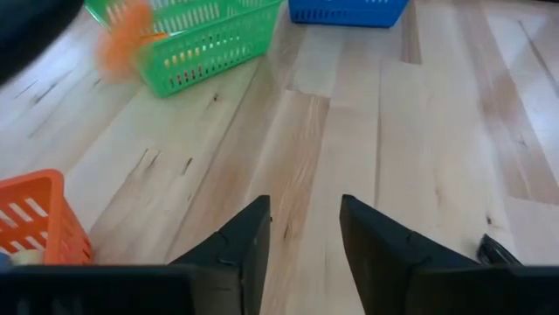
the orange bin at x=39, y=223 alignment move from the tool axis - left by 5.5 inches; down by 1.1 inches
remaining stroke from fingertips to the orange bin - 1.2 inches
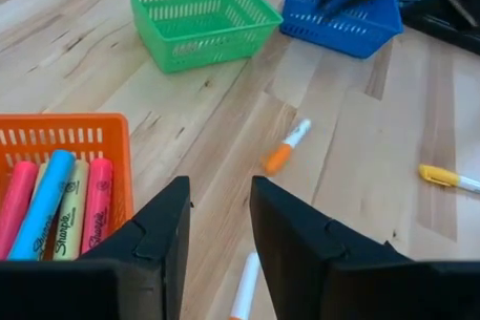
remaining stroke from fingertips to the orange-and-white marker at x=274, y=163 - 7.7 inches
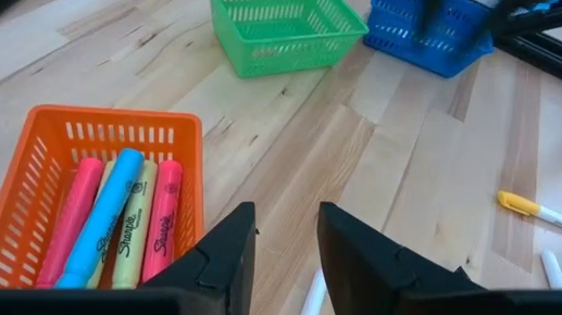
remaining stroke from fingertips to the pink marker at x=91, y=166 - 5.6 inches
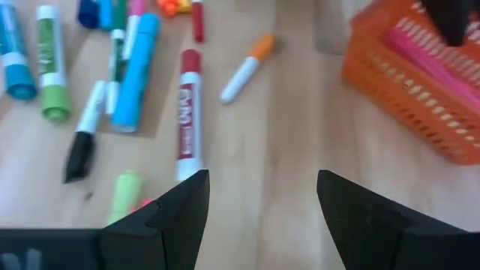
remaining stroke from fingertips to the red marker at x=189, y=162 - 2.2 inches
